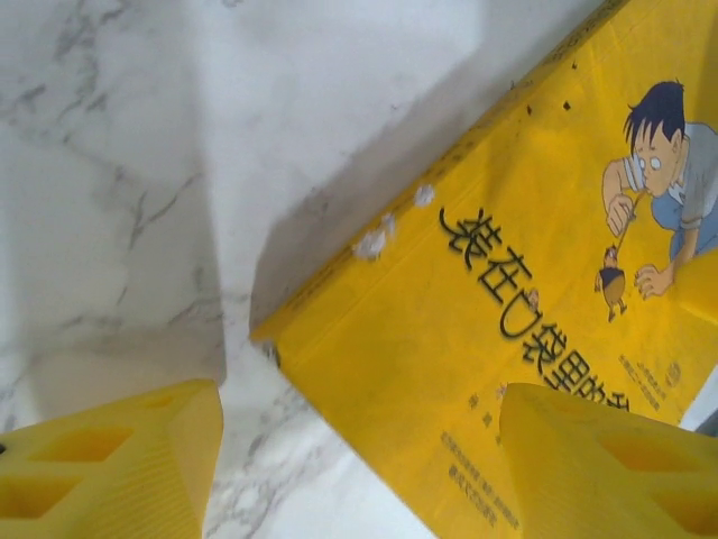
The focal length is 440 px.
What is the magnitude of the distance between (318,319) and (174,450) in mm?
37

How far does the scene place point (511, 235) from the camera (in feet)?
0.385

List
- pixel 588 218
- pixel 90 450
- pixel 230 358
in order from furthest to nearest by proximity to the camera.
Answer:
pixel 588 218 > pixel 230 358 > pixel 90 450

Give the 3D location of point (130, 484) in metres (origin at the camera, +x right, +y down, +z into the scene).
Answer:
(-0.032, 0.030, 0.061)

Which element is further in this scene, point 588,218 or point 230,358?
point 588,218

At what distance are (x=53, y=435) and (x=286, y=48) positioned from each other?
84 millimetres

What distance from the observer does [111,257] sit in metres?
0.083

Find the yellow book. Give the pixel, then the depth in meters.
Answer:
(482,281), 0.114 meters

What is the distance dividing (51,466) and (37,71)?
6.3 centimetres

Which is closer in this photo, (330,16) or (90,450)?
(90,450)

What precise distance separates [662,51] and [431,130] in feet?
0.299

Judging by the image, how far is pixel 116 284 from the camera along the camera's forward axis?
0.275ft

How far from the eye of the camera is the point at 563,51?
126mm

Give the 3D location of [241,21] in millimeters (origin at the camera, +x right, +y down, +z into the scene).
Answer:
(-24, -50, 89)

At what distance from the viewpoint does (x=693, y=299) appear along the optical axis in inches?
6.08

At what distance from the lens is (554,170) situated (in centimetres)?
12.4

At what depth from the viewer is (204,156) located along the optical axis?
8.9 centimetres

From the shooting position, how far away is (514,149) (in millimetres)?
116
